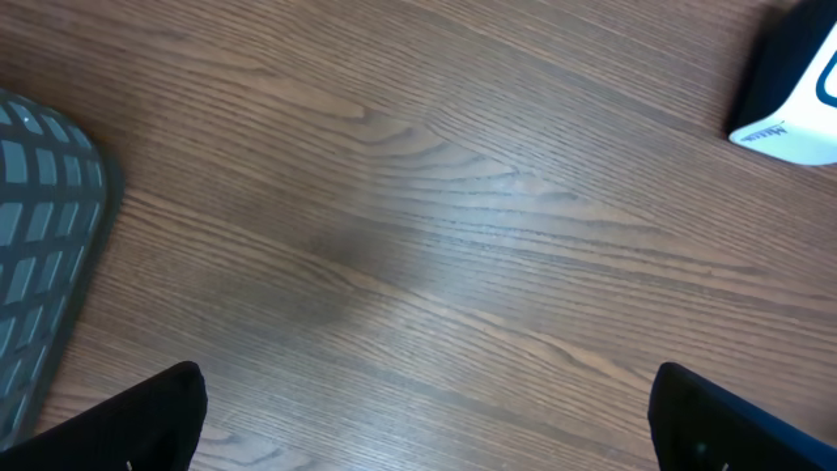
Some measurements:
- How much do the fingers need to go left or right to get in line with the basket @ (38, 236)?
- Left 21.1 cm
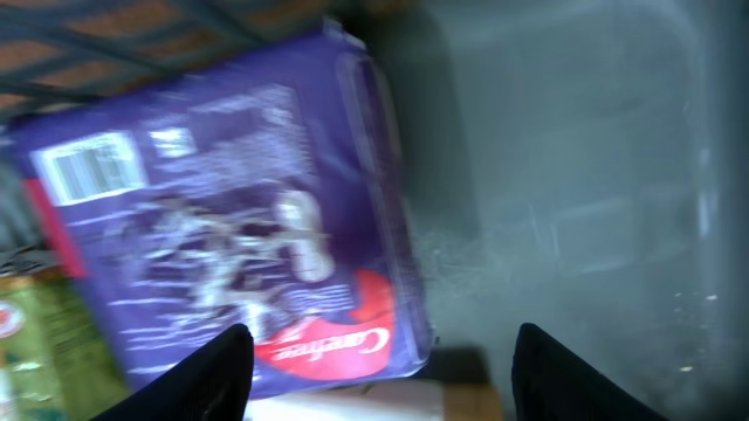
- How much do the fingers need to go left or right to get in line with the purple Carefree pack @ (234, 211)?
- Left 4.4 cm
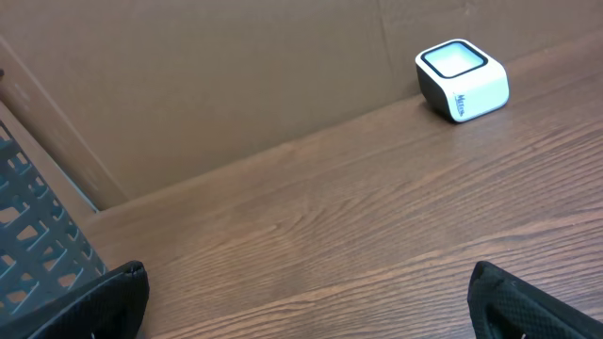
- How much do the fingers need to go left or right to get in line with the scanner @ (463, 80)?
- Right 22.8 cm
